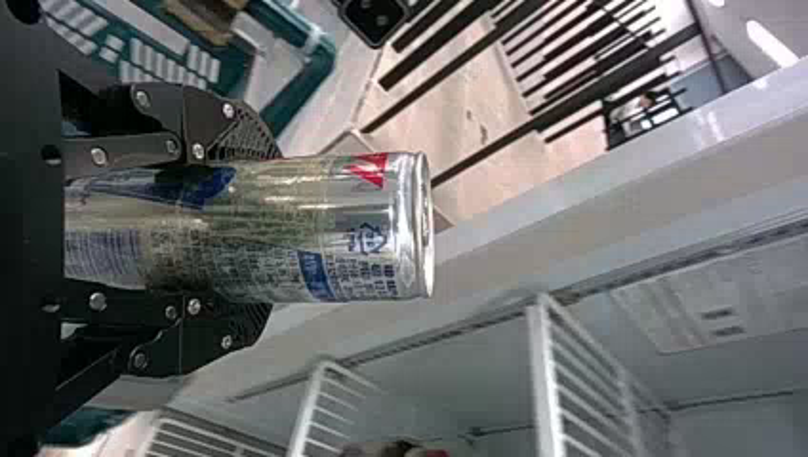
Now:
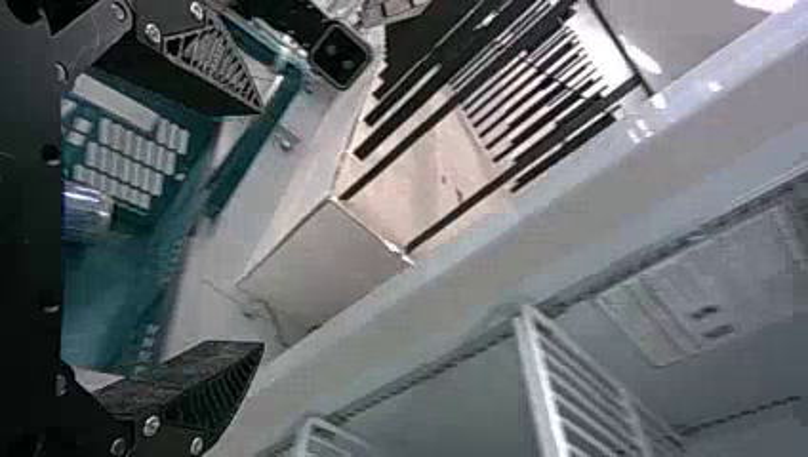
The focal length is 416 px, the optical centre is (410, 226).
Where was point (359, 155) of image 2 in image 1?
[384, 84]
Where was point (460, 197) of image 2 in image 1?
[484, 135]
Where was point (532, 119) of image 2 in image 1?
[570, 52]
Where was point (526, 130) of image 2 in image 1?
[562, 64]
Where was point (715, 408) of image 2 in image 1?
[708, 392]
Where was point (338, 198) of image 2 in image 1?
[359, 132]
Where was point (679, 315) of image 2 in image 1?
[692, 313]
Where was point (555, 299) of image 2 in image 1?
[571, 289]
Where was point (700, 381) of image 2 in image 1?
[698, 369]
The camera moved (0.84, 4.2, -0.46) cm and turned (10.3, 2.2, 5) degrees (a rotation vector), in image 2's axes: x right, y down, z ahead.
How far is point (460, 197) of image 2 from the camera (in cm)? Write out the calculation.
In image 1: (484, 135)
Lens distortion: small
Corrected for the turn = (484, 135) rotated by (-10.3, -2.2, -5) degrees = (461, 206)
Parallax in y = 206 - 197 = 9 px, too small to triangulate
Estimated depth: about 209.3 cm
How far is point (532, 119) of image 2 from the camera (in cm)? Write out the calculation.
In image 1: (570, 52)
Lens distortion: small
Corrected for the turn = (570, 52) rotated by (-10.3, -2.2, -5) degrees = (532, 125)
Parallax in y = 125 - 119 = 6 px, too small to triangulate
Estimated depth: about 374.5 cm
